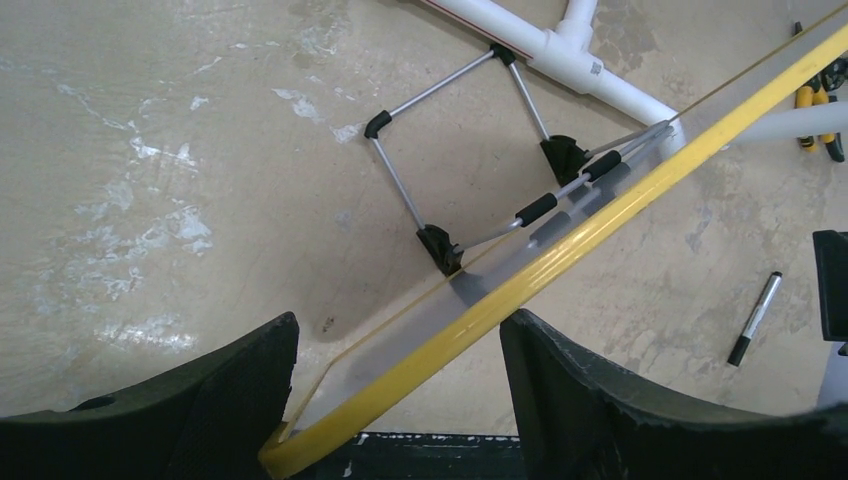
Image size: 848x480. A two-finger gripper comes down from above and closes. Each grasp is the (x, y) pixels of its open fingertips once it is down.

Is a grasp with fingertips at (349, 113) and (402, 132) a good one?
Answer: Yes

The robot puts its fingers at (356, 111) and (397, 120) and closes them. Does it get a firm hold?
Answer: Yes

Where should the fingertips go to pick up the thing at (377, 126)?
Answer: [[355, 138], [396, 118]]

